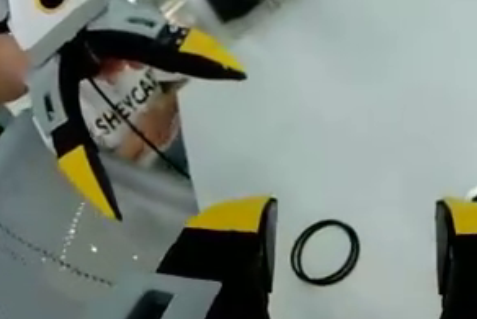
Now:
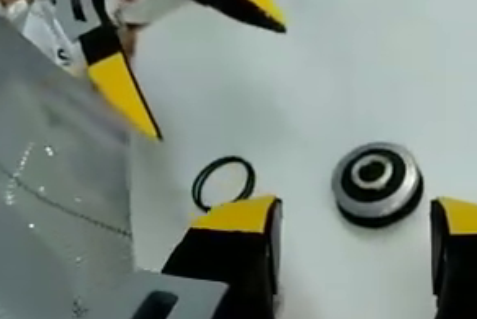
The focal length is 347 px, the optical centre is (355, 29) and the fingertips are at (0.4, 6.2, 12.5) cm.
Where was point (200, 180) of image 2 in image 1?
[298, 246]
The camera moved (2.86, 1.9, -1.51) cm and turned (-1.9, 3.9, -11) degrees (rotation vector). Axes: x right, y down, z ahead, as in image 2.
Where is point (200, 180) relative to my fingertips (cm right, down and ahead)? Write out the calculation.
In image 1: (298, 246)
Lens distortion: too large to triangulate
Depth ≈ 19.4 cm
Right of the camera ≈ -10.1 cm
Down from the camera ≈ 9.9 cm
From the fingertips = (right, down, depth) − fingertips = (-10.1, 9.9, 19.4) − (0.4, 6.2, 12.5) = (-10.5, 3.7, 6.9) cm
Between the fingers? no
